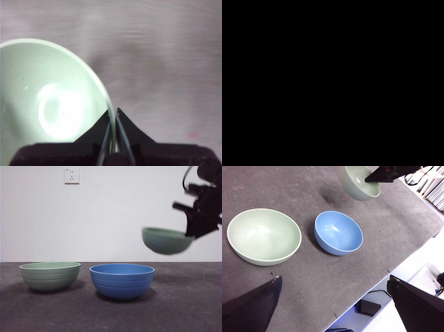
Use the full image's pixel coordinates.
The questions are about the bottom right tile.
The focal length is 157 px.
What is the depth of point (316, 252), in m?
0.411
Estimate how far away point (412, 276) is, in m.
0.554
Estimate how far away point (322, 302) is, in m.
0.340
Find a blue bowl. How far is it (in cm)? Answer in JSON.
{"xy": [339, 233], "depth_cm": 47.4}
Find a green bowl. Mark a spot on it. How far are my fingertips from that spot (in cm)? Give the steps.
Where the fingertips would meet: at (335, 281), depth ≈ 13.3 cm
Green bowl: at (263, 237), depth ≈ 37.2 cm
Ahead = object depth - fingertip depth = 37.2 - 13.3 = 23.9 cm
Right of the fingertips ≈ -16.8 cm
Down from the fingertips ≈ -5.6 cm
Straight-line distance = √(ahead² + right² + down²) = √(23.9² + (-16.8)² + (-5.6)²) = 29.7 cm
